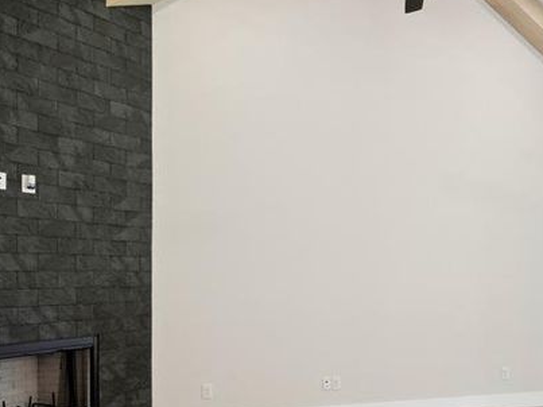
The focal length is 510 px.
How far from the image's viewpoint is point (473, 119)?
15.8 feet

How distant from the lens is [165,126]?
15.3 ft

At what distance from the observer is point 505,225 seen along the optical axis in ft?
15.3

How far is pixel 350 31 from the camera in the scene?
15.9ft

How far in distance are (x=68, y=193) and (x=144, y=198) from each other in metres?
0.56

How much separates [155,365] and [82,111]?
2013mm

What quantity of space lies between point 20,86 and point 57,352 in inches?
72.1

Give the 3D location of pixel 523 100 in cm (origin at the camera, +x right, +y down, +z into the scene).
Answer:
(248, -104, 484)

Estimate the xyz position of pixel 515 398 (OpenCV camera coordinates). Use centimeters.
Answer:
(233, 187, 440)

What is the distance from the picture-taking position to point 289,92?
476 cm

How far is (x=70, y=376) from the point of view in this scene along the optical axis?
4.16 metres

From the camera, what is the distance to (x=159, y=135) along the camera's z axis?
15.3 feet

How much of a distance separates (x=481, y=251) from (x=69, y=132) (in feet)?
11.5

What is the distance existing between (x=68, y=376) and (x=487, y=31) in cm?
469

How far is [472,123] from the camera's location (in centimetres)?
480

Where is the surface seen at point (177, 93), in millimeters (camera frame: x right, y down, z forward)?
(-700, -861, 4708)

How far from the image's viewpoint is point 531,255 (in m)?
4.61

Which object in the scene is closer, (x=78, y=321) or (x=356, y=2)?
(x=78, y=321)

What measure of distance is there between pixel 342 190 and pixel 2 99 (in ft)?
8.07
